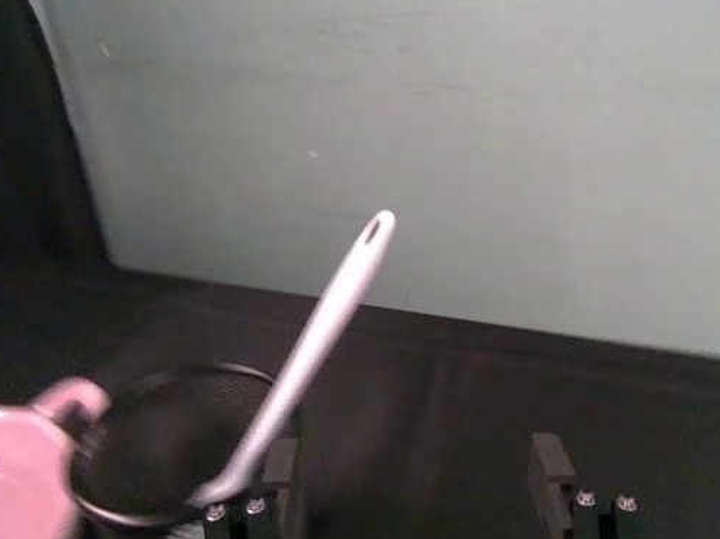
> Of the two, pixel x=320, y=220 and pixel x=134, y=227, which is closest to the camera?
pixel x=320, y=220
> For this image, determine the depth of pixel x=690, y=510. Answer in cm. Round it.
approx. 32 centimetres
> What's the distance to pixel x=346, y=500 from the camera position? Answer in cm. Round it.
approx. 34 centimetres
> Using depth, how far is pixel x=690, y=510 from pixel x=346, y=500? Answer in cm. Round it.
approx. 20 centimetres
